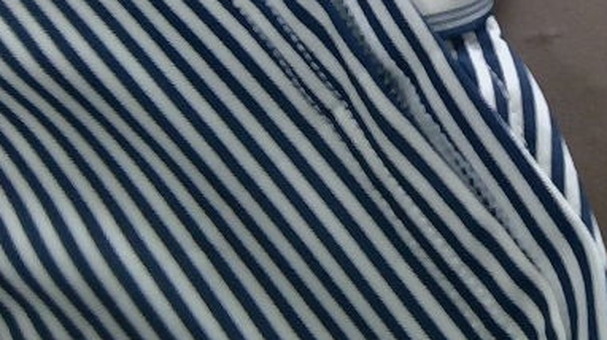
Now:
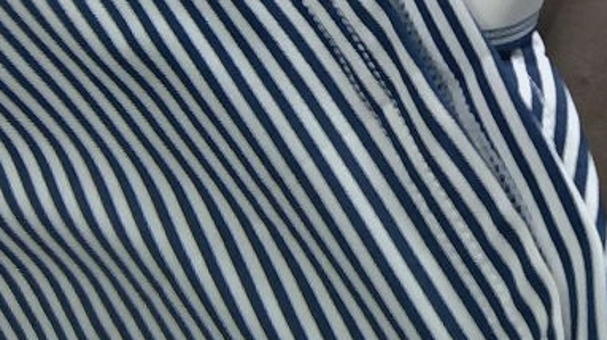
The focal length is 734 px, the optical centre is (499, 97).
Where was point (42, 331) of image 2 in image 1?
out of view
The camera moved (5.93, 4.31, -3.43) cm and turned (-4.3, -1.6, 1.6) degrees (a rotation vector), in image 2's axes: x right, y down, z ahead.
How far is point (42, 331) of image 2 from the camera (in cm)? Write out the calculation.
Match in image 1: out of view, so can't triangulate
Depth by eye ≈ 21.7 cm
